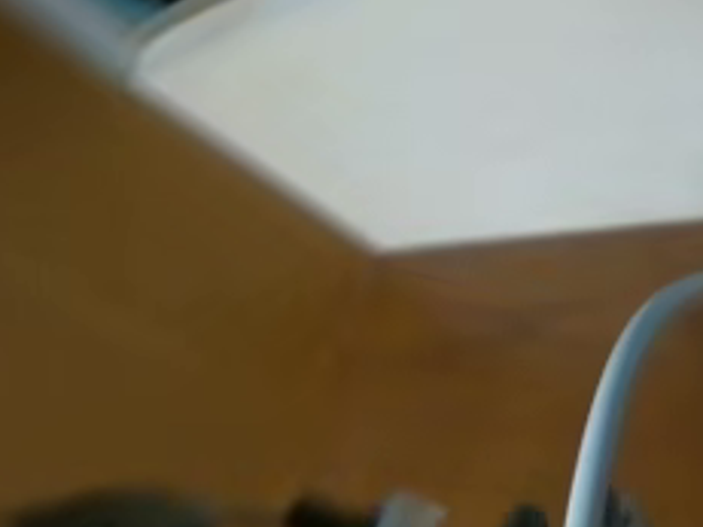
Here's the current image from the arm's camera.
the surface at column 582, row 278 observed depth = 90.1 cm
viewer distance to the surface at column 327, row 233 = 119.3 cm
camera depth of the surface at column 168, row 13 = 95.6 cm
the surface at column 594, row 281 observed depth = 88.3 cm
